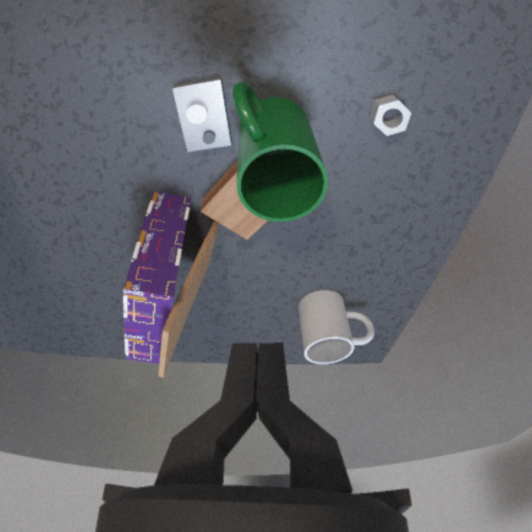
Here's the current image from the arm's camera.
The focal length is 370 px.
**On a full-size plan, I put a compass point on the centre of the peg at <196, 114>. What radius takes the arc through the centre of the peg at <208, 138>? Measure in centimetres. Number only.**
2.7

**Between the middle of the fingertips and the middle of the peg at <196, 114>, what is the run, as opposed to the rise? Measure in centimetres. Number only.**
4.7

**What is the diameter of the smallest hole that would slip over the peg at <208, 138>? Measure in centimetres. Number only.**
1.2

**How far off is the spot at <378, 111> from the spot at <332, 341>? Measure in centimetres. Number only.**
32.1

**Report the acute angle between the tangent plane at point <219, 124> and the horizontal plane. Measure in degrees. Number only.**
1

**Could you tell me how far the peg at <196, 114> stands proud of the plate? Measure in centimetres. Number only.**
1.1

